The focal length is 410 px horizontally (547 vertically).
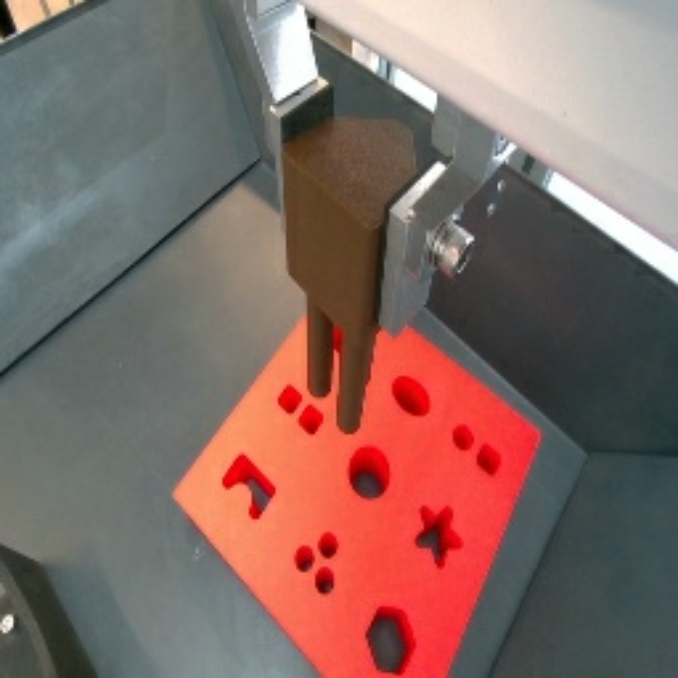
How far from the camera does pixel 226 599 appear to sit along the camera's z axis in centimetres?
35.6

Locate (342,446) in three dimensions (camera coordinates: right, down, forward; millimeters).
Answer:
(10, 71, 362)

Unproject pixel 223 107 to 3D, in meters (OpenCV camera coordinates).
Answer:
(-0.143, -0.231, 0.547)

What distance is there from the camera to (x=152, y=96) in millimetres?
499

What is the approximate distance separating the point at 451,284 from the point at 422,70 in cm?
37.7

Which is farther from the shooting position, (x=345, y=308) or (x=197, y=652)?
(x=197, y=652)

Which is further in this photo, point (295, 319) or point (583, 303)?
point (295, 319)

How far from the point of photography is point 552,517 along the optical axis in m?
0.388

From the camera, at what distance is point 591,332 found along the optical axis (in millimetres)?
350

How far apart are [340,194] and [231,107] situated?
1.636ft

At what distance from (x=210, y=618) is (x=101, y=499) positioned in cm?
13.8

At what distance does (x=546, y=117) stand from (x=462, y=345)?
0.413m

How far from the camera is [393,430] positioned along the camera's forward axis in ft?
1.211

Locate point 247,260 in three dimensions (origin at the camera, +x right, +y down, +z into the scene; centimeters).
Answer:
(-10.3, -7.2, 51.0)

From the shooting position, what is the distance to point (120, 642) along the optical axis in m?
0.342

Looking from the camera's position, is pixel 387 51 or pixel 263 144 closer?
pixel 387 51

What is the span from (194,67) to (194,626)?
1.563 ft

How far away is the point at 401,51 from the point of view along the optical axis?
83 mm

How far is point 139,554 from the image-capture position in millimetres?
370

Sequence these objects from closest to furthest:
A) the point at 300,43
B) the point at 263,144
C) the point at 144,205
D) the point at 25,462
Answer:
the point at 300,43, the point at 25,462, the point at 144,205, the point at 263,144

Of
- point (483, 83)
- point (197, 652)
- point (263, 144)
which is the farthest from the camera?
point (263, 144)

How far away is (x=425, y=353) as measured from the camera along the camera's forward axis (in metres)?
0.403

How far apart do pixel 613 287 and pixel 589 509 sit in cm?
15.4
